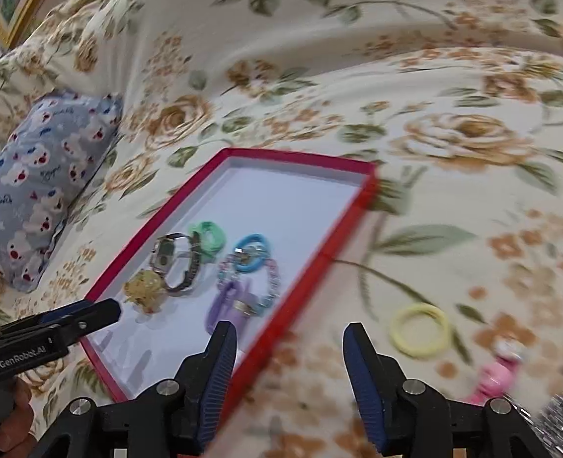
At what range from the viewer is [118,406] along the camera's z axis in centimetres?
6.8

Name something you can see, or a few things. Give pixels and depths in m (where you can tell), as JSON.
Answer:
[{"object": "yellow hair tie", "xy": [421, 330]}, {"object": "pink charm", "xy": [496, 374], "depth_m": 0.123}, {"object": "blue bear-print pillow", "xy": [42, 178], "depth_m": 0.539}]

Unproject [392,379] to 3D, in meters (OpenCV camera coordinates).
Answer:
(0.033, 0.044, 0.079)

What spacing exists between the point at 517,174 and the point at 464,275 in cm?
12.4

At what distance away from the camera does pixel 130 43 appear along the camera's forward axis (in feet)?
1.90

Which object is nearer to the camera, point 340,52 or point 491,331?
point 491,331

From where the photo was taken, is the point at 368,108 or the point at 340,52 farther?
the point at 340,52

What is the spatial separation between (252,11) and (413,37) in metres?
0.29

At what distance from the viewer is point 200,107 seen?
23.08 inches

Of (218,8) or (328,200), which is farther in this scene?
(218,8)

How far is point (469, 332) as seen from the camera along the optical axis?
0.16 metres

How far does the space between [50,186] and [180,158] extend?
13.80 inches

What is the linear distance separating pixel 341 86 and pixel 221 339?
45.3 cm

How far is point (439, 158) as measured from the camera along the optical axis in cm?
27.1

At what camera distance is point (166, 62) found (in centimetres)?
56.9

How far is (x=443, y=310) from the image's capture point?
0.18m

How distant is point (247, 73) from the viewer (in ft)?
1.76

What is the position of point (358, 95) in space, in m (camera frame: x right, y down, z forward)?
(0.113, -0.200, 0.415)
